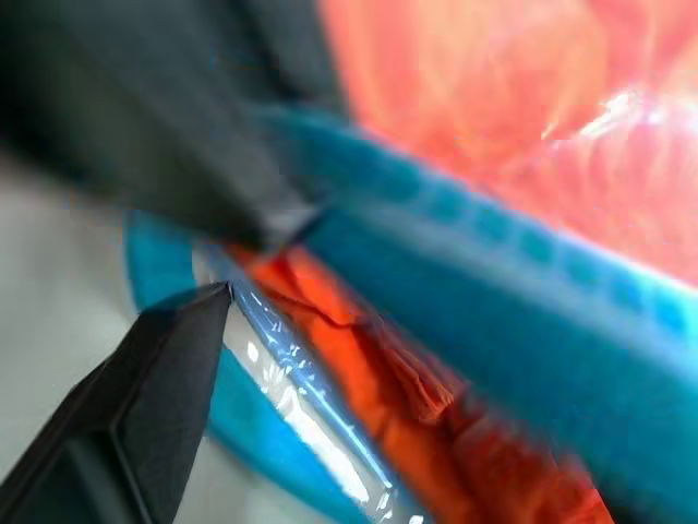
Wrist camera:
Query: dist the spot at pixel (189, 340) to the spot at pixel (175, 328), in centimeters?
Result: 0.6 cm.
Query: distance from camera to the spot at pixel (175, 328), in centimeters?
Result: 7.4 cm.
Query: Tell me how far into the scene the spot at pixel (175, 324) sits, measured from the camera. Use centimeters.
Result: 7.4 cm.
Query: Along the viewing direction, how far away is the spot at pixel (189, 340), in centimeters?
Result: 7.9 cm.
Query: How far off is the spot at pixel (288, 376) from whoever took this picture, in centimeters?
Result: 11.9 cm.
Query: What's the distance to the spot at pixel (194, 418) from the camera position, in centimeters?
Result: 8.0 cm.
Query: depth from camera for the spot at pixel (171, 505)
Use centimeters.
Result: 6.9 cm.
